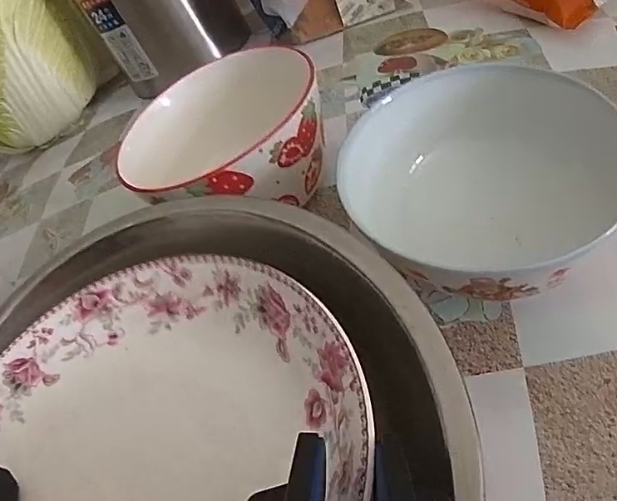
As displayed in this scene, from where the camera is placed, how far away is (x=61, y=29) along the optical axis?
1.392 feet

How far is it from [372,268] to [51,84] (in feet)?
1.365

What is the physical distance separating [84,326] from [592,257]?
219 mm

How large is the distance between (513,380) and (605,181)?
0.275 ft

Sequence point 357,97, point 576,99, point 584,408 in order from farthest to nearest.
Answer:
1. point 357,97
2. point 576,99
3. point 584,408

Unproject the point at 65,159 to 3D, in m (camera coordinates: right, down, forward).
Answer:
(-0.233, -0.093, 0.448)

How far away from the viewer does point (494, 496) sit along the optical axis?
152 mm

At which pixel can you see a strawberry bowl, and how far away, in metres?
[225,128], 0.300 metres

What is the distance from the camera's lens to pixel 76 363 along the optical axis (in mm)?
199

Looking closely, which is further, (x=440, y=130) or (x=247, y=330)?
(x=440, y=130)

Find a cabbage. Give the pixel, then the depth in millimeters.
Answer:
(13, 45), 388 millimeters

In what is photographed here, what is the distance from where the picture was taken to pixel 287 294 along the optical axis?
0.167 metres

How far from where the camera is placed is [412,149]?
0.218m

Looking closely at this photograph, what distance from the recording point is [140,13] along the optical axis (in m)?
0.385

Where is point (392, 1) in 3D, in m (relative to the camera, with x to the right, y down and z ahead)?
(0.064, -0.206, 0.381)

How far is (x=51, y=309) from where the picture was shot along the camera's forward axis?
0.685 ft

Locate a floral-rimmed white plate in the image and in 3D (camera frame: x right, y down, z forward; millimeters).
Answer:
(159, 394), at (-58, 54, 184)

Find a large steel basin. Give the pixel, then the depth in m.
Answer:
(417, 361), 0.134 m

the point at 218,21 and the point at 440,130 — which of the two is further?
the point at 218,21

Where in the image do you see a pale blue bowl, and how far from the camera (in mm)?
[491,178], 205 mm

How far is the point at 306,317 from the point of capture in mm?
159

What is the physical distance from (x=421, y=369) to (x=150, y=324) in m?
0.114
